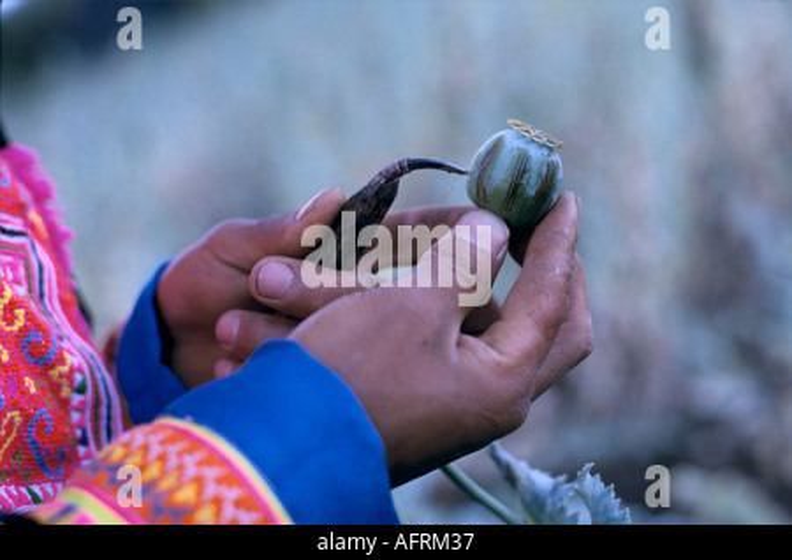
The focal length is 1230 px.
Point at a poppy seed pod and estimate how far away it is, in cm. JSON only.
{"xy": [516, 175], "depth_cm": 46.3}
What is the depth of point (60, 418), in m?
0.47
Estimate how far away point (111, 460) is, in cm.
36.2
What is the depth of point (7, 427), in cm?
43.7
